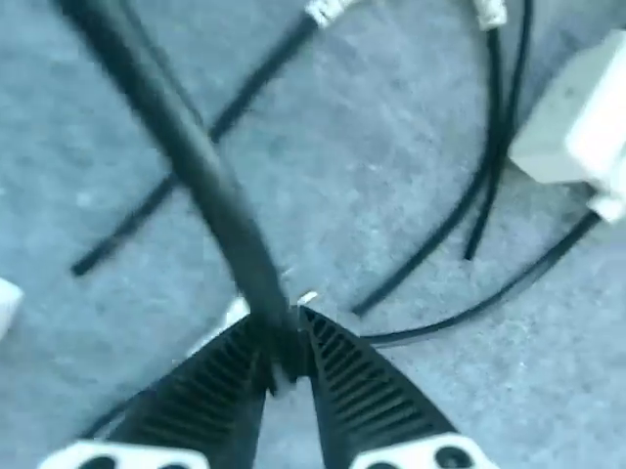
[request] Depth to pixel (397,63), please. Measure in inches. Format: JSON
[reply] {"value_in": 6.5}
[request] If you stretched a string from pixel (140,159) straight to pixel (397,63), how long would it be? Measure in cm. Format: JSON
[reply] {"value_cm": 10.2}
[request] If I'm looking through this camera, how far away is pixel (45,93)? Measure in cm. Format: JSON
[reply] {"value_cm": 15.8}
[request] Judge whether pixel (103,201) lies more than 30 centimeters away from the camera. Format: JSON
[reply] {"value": false}
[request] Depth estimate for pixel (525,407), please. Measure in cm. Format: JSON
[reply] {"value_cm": 18.3}
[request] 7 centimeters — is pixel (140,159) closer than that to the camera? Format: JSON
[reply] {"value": false}
